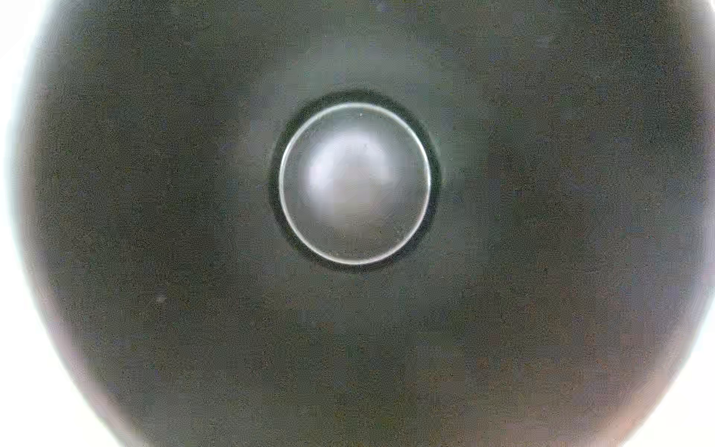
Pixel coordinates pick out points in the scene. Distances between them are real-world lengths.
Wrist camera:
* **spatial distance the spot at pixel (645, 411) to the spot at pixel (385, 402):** 5 cm.
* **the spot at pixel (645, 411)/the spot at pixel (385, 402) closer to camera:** The spot at pixel (645, 411).
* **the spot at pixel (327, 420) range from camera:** 6 cm.
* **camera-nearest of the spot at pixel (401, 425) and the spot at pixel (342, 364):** The spot at pixel (401, 425).
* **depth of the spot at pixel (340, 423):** 7 cm.
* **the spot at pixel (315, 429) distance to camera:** 6 cm.
